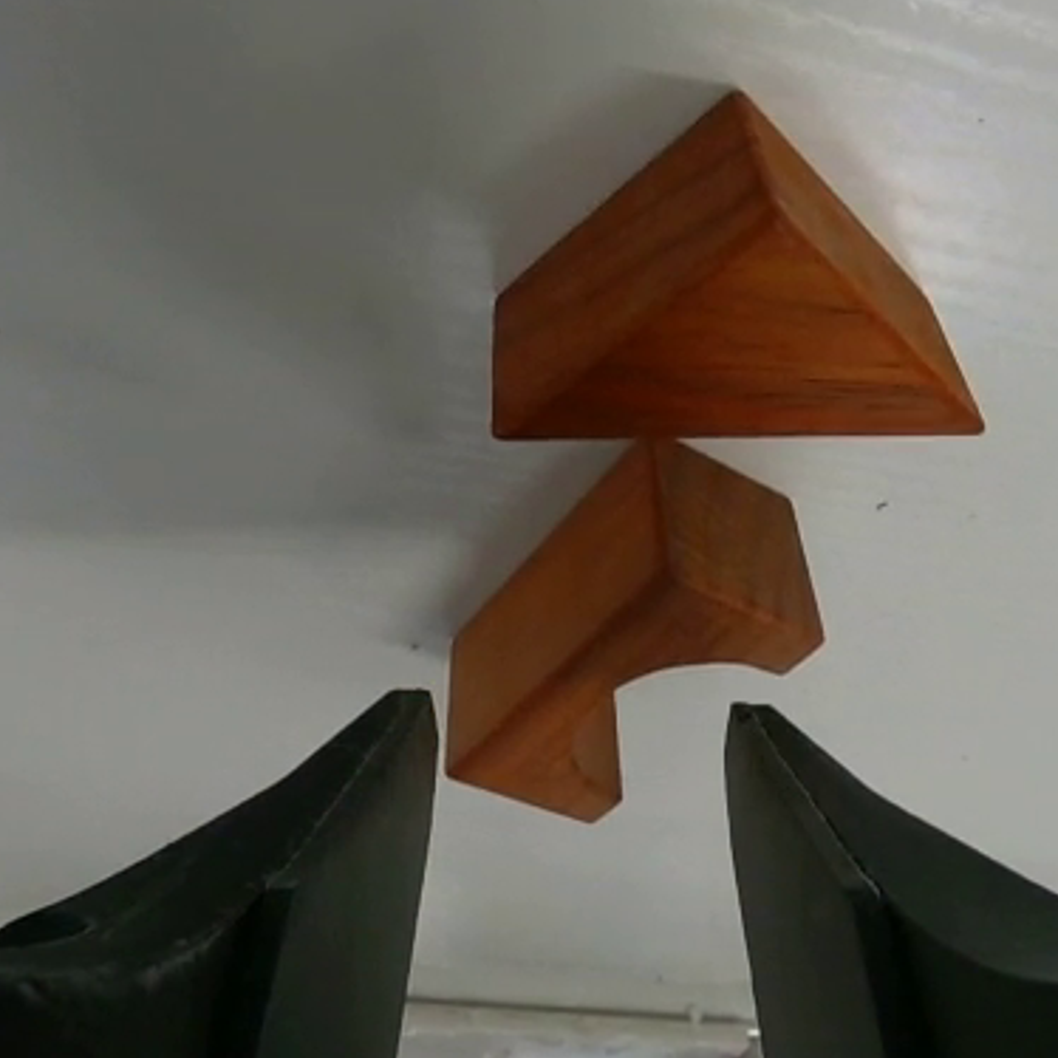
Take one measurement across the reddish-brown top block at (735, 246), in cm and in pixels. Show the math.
Real size ≈ 3.9 cm
Edge pixels: (734, 94), (738, 434)
Size in the image = √((738 - 734)² + (434 - 94)²) = 340 px
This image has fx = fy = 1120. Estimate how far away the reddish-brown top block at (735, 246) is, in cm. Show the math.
Depth = focal length × real size / size in the image = 1120 × 3.9 / 340 = 12.8 cm
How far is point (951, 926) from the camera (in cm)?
7.0
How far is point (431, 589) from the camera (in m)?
0.190
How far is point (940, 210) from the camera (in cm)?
14.2
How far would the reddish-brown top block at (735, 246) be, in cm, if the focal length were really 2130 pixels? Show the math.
Depth = focal length × real size / size in the image = 2130 × 3.9 / 340 = 24.4 cm
